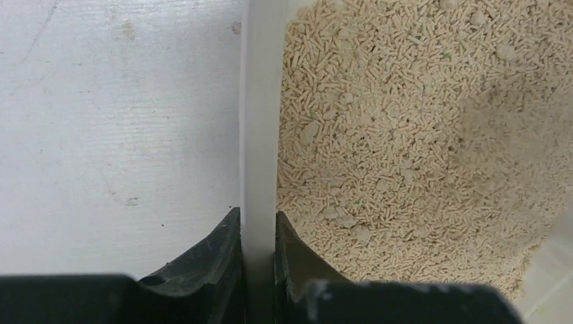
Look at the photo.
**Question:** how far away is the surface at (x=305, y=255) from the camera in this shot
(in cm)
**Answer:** It's roughly 9.2 cm from the lens.

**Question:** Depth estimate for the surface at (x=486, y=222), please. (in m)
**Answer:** Somewhere near 0.254 m.

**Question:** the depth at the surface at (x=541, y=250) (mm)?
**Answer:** Around 278 mm.

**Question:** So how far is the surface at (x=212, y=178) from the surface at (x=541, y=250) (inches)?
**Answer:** The distance is about 10.4 in.

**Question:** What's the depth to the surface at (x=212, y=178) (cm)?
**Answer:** Roughly 22.5 cm.

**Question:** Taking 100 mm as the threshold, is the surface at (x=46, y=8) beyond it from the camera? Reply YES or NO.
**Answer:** YES

